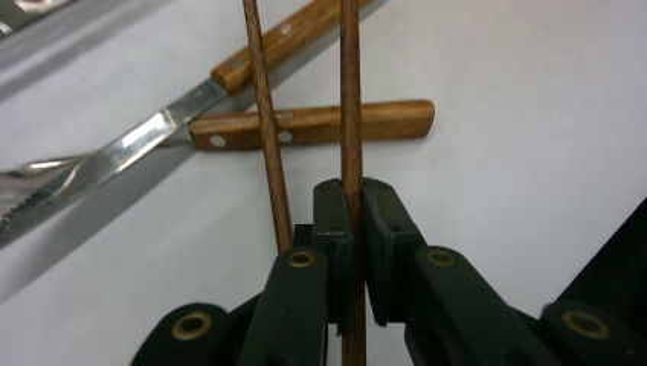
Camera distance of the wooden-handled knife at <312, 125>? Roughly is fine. ~0.13 m
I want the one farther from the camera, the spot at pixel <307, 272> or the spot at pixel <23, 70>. the spot at pixel <23, 70>
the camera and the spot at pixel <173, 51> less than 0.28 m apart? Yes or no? yes
